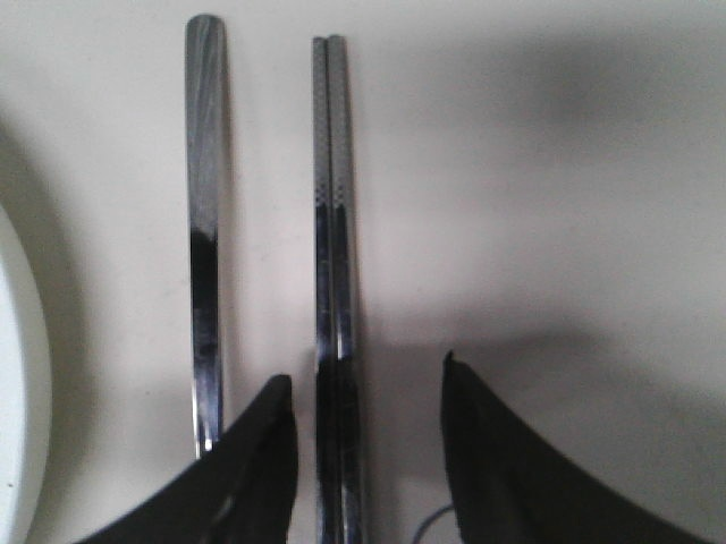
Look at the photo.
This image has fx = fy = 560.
Relative to the gripper, how far over to the left or right is the white plate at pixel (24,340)? Round it. Answer: Left: 8 cm.
